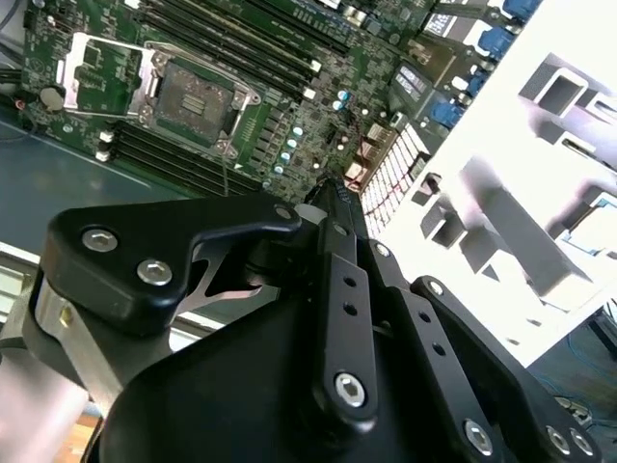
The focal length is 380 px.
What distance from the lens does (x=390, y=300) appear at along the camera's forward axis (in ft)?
0.337

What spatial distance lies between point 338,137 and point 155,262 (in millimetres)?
287

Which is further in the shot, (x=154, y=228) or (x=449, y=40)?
(x=449, y=40)

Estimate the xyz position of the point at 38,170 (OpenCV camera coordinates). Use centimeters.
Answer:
(-22.5, -4.9, 31.6)

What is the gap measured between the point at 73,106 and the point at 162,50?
8.2cm

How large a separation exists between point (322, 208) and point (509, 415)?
0.299 ft

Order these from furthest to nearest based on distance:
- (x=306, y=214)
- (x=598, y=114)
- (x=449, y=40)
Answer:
(x=598, y=114) > (x=449, y=40) > (x=306, y=214)

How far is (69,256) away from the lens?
2.78 inches

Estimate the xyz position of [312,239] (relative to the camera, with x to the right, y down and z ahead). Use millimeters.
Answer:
(2, 4, 121)

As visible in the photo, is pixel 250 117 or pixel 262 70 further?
pixel 250 117

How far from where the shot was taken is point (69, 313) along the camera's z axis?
74mm

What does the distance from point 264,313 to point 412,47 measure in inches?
8.97

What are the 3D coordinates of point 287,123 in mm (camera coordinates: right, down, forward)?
(-17, -93, 341)

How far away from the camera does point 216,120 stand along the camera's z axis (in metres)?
0.339

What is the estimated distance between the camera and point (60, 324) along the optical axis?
0.077m

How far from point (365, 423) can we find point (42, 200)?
319 millimetres

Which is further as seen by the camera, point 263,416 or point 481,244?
point 481,244

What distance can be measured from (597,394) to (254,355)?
2346 mm

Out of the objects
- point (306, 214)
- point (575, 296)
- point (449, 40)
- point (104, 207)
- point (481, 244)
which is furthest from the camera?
point (481, 244)

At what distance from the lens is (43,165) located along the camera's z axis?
12.78 inches

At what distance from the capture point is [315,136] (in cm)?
34.6

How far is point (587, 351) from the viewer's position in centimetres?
165.0

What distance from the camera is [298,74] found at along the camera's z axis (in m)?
0.317
